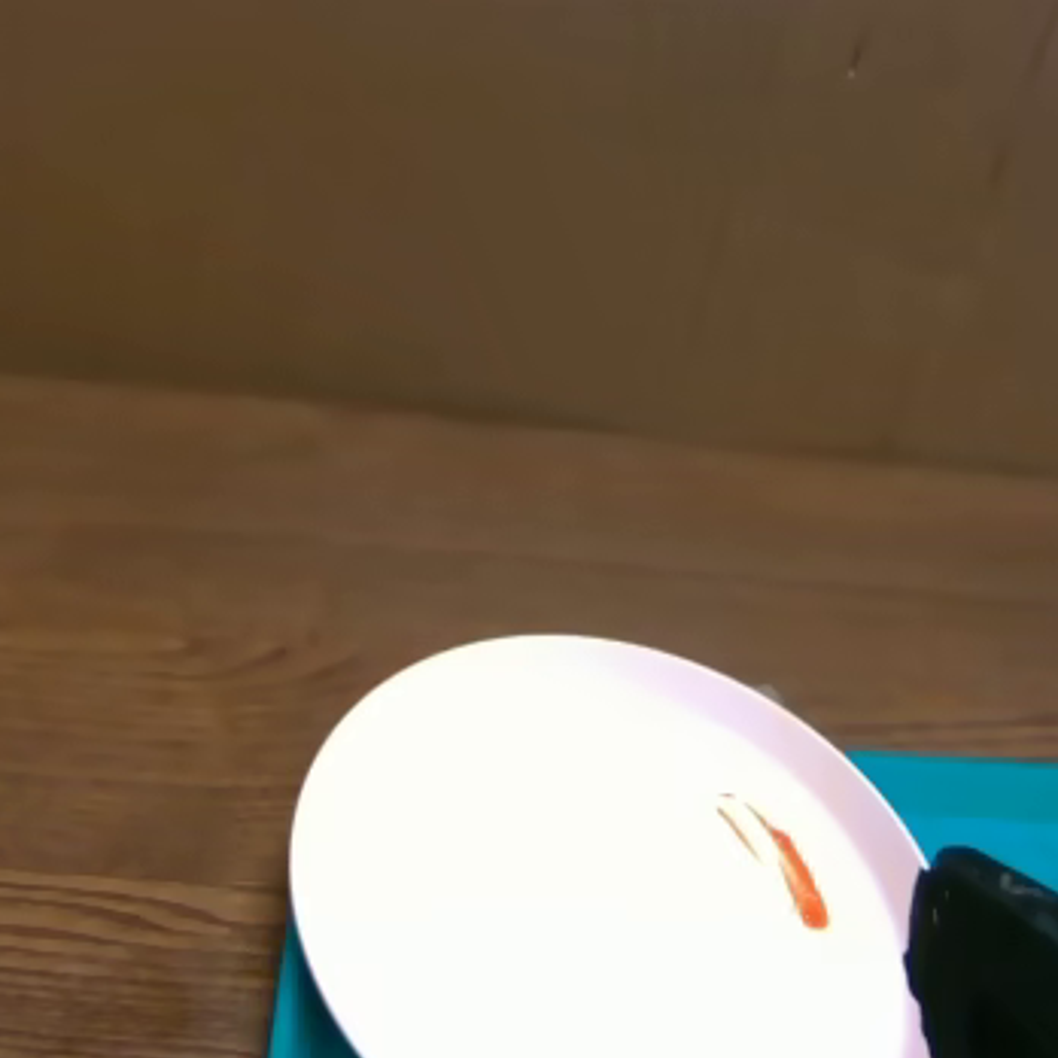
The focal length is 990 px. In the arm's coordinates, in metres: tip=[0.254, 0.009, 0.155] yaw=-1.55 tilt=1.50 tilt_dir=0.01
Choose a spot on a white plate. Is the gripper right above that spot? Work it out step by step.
White plate: at (557, 934)
Where the gripper would land: below the image
Offset right in the image ≈ 0.057 m
Offset up in the image ≈ 0.126 m
Image right, in the arm's axes = (cos(yaw), sin(yaw)) = (cos(-1.55), sin(-1.55)) = (0.021, -1.000)
Image up, in the arm's axes = (-sin(yaw), cos(yaw)) = (1.000, 0.021)
Move = offset right × image right + offset up × image up = 0.057 × (0.021, -1.000) + 0.126 × (1.000, 0.021) = (0.127, -0.054) m
New position = tip + move = (0.254, 0.009) + (0.127, -0.054) = (0.381, -0.045) m
Length of the move = √(0.127² + (-0.054)²) = 0.138 m
Lined up (within 0.02 m)? 0.138 ≥ 0.02, so no
